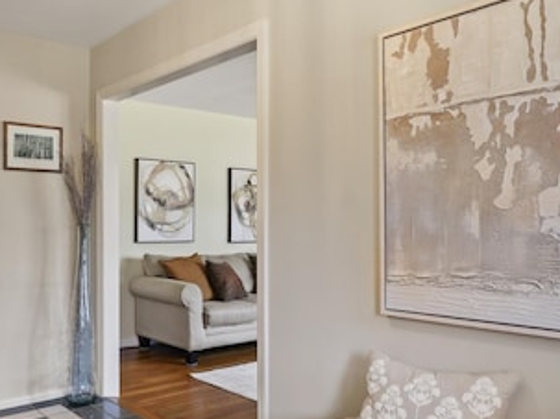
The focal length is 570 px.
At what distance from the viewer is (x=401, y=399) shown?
2043 mm

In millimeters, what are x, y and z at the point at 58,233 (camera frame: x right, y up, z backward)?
(-1643, -176, -4032)

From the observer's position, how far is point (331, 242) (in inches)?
98.7

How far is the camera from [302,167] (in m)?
2.63

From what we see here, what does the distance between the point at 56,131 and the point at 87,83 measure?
0.48 metres

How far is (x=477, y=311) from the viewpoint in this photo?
202 cm

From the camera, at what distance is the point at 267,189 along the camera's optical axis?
9.06 feet

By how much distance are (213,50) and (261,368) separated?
171cm

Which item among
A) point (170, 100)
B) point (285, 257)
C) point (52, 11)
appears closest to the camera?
point (285, 257)

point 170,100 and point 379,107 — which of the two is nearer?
point 379,107

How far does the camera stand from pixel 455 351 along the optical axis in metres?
2.10

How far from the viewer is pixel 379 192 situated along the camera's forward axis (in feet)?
7.53

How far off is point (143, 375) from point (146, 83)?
8.08 ft

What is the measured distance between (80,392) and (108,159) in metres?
1.69

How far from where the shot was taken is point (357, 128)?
7.91 ft

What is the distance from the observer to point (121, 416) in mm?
3657

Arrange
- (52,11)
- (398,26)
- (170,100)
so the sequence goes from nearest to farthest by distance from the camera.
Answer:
(398,26) → (52,11) → (170,100)

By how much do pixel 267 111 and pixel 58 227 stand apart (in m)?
2.11

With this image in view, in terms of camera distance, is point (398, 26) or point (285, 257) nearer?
point (398, 26)

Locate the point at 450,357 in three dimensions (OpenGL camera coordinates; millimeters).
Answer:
(606, -535, -2115)

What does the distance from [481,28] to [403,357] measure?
4.04 ft

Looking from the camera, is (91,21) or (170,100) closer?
(91,21)

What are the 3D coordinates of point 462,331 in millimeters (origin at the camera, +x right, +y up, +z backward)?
(642, -434, -2084)
